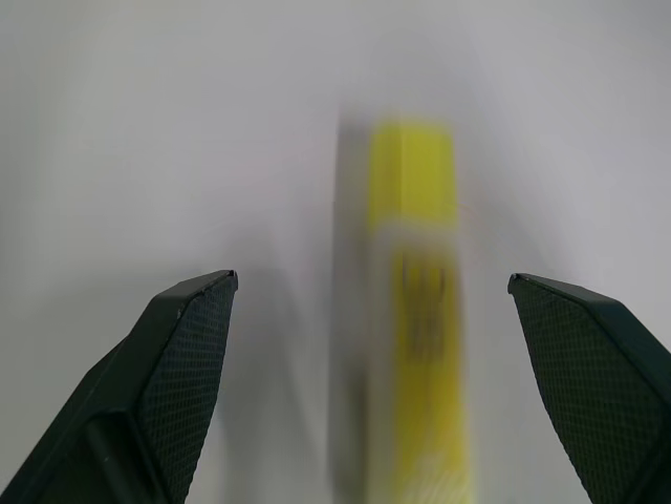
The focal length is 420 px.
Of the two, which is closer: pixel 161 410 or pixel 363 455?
pixel 161 410

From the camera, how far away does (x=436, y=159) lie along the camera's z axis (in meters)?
0.12

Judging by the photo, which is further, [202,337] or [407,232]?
[407,232]

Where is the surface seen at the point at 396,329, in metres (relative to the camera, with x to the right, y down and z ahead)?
(0.017, 0.019, 0.103)

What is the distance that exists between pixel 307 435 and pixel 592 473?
0.06 metres

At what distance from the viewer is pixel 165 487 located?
0.208 feet

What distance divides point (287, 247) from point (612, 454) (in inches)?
3.55

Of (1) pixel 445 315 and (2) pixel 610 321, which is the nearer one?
(2) pixel 610 321

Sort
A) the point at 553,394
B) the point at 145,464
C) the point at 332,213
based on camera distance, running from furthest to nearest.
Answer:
the point at 332,213
the point at 553,394
the point at 145,464

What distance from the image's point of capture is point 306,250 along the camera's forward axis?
0.13m

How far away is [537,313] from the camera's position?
9.0 centimetres

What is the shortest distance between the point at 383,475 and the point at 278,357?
39 mm

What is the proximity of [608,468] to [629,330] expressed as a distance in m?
0.02

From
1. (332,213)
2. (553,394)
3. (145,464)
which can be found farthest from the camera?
(332,213)

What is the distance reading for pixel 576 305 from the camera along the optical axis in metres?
0.08

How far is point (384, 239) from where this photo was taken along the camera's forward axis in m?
0.11

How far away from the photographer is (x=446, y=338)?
0.10 m

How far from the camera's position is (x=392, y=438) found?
98mm

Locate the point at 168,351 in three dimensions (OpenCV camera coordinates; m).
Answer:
(-0.026, 0.016, 0.065)

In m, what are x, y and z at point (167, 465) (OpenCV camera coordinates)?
(-0.025, 0.033, 0.064)

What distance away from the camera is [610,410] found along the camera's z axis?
0.216 ft

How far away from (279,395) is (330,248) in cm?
4.5

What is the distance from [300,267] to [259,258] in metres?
0.01
